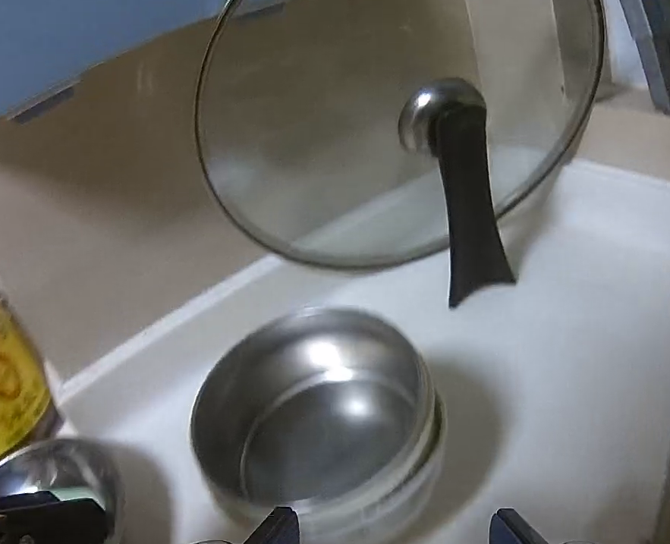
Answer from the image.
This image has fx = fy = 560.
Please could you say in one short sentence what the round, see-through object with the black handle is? It is a glass lid for a pan or pot.
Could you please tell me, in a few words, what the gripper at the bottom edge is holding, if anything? Nothing
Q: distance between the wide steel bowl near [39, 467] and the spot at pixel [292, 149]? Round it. 32 cm
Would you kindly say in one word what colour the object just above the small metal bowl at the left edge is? Yellow
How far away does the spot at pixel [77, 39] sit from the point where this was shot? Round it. 28 cm
